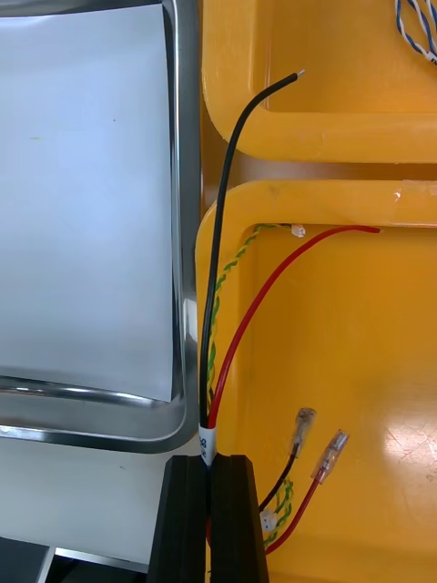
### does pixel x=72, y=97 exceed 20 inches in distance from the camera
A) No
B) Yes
A

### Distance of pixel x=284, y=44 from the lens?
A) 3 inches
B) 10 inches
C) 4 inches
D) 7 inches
D

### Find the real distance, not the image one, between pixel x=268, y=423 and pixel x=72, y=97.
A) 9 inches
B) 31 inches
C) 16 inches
A

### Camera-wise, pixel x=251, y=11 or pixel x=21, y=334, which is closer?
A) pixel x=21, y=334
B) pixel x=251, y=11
B

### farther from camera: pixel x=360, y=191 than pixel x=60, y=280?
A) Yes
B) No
B

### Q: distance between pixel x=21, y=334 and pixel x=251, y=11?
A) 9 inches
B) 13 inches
A

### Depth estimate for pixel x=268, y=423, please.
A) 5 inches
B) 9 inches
B

